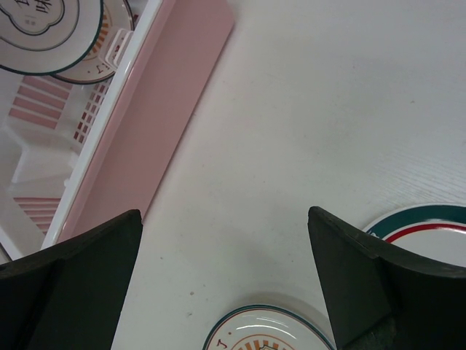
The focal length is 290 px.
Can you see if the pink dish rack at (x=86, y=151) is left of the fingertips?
Yes.
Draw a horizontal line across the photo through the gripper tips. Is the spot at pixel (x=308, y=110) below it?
No.
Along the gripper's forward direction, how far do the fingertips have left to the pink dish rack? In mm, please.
130 mm.
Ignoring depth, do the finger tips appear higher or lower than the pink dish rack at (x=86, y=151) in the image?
Lower.
